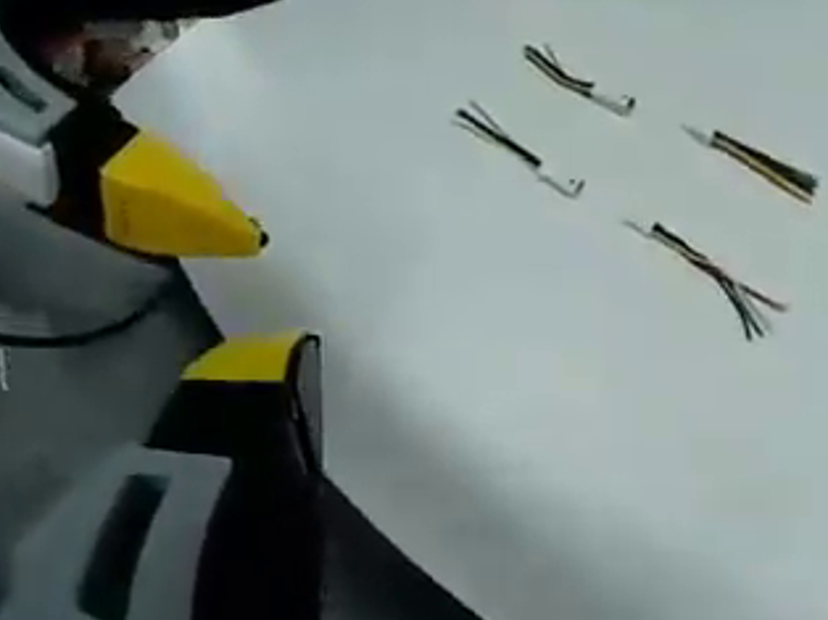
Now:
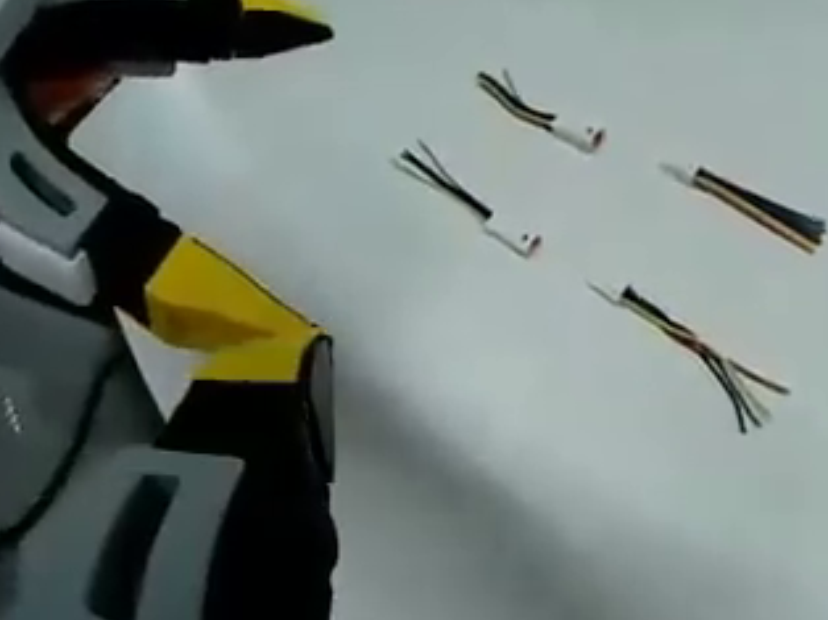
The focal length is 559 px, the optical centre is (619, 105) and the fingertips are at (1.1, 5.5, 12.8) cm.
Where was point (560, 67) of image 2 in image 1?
[598, 42]
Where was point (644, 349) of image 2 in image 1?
[667, 273]
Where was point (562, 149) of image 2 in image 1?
[600, 112]
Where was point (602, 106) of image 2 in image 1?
[634, 75]
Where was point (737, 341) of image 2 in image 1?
[744, 269]
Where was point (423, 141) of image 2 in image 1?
[476, 102]
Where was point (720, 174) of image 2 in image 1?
[733, 137]
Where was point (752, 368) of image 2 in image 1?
[758, 290]
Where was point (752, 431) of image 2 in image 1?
[756, 339]
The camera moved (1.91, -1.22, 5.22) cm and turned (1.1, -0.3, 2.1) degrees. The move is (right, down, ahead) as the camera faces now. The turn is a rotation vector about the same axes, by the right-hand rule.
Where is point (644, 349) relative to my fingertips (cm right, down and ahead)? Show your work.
Match in image 1: (667, 273)
Lens distortion: too large to triangulate
Estimated depth ≈ 20.9 cm
Right of the camera ≈ 1.0 cm
Down from the camera ≈ 9.8 cm
From the fingertips = (right, down, depth) − fingertips = (1.0, 9.8, 20.9) − (1.1, 5.5, 12.8) = (-0.1, 4.3, 8.1) cm
Between the fingers? no
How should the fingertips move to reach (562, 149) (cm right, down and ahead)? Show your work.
Match in image 1: (600, 112)
Lens distortion: small
With the camera's turn undone = (600, 112) rotated by (-1.1, 0.3, -2.1) degrees = (603, 123)
Shift in x = 603 − 562 = 41 px
Pixels from centre = 603 − 619 = -16 px
Depth = (focal length × move right − pixels from centre × move ahead) / shift = (559 × 1.91 − (-16) × 5.22) / 41 = (1067.69 − (-83.52)) / 41 = 1151.21 / 41 = 28.1 cm
Right of the camera = (x − centre x) × depth / focal length = (562 − 619) × 28.1 / 559 = -2.9 cm
Down from the camera = (y − centre y) × depth / focal length = (149 − 105) × 28.1 / 559 = 2.2 cm
From the fingertips = (right, down, depth) − fingertips = (-2.9, 2.2, 28.1) − (1.1, 5.5, 12.8) = (-4.0, -3.3, 15.3) cm
Between the fingers? no
